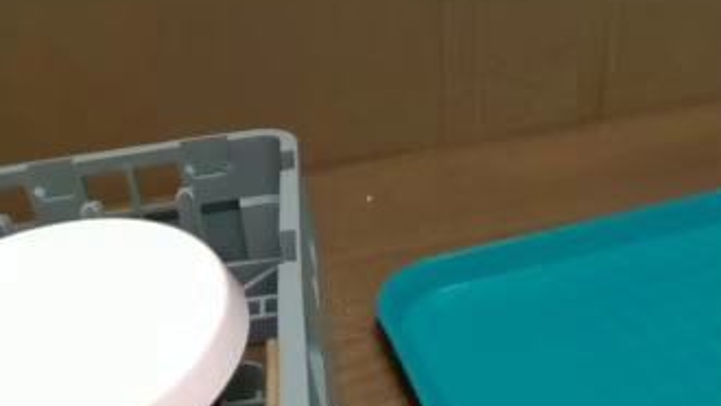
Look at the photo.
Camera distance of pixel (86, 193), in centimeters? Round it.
Depth: 43 centimeters.

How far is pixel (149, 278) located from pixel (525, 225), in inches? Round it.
I'd say 11 inches.

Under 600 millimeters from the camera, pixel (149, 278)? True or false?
True

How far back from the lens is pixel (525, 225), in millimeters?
Close to 496 millimeters.

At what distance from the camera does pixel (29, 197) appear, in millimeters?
Estimated at 430 millimeters.

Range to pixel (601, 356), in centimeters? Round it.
Depth: 37 centimeters.

